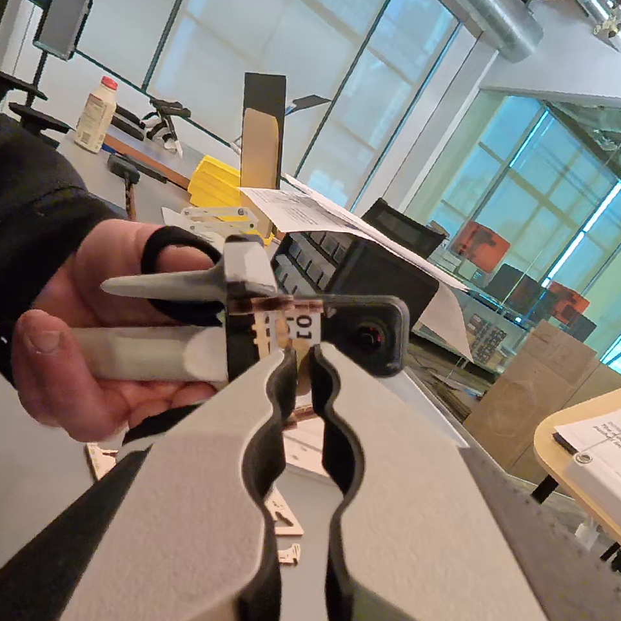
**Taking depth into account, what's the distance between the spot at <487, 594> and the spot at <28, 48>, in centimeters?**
Just about 501.8 centimeters.

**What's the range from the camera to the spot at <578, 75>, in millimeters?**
The depth is 4305 millimeters.

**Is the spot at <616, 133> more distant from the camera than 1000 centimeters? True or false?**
False.

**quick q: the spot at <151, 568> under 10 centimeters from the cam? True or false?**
True.

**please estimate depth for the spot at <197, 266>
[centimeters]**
Estimated at 21.1 centimeters.

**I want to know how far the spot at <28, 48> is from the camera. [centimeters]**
420.2 centimeters or so.

